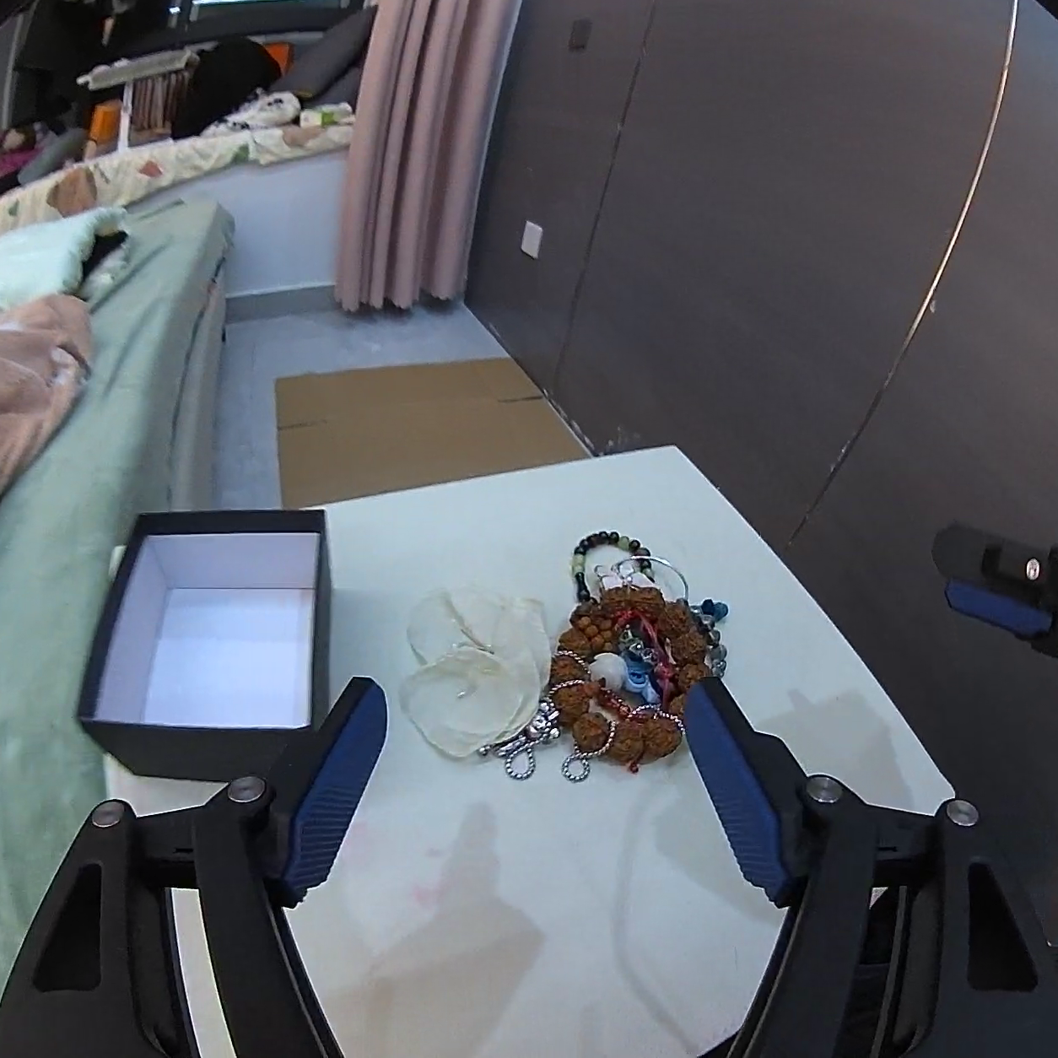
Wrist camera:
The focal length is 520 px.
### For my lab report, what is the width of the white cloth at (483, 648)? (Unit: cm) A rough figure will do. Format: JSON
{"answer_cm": 6}

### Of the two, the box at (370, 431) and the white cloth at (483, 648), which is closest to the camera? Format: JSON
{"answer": "white cloth"}

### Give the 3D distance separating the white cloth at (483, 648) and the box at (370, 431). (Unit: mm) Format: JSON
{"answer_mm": 960}

